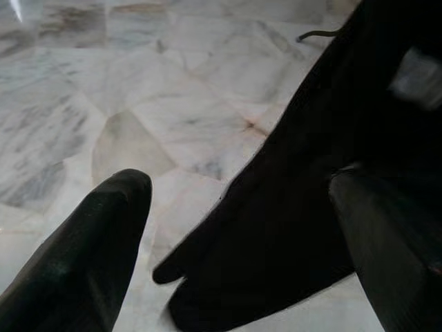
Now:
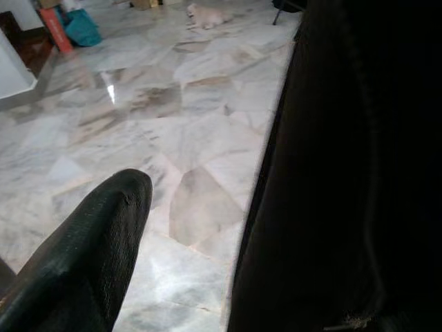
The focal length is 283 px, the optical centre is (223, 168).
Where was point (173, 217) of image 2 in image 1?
[96, 166]
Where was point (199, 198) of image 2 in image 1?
[126, 145]
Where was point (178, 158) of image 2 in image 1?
[102, 99]
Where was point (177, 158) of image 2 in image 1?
[100, 99]
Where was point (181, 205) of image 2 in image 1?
[105, 153]
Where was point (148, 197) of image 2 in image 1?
on the gripper
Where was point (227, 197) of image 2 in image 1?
[156, 146]
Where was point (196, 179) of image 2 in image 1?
[122, 124]
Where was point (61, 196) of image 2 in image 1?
out of view
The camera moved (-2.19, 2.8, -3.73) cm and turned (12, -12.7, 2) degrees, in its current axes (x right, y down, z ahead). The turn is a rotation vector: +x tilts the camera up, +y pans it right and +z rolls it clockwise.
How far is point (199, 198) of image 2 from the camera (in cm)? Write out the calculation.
In image 1: (126, 145)
Lens distortion: small
Corrected for the turn = (126, 145) rotated by (-12, 12.7, -2) degrees = (192, 207)
Disparity in y = 207 - 198 = 9 px, too small to triangulate
Depth ~ 101.3 cm
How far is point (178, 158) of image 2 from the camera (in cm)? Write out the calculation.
In image 1: (102, 99)
Lens distortion: small
Corrected for the turn = (102, 99) rotated by (-12, 12.7, -2) degrees = (172, 165)
Disparity in y = 165 - 158 = 7 px, too small to triangulate
Depth ~ 117.7 cm
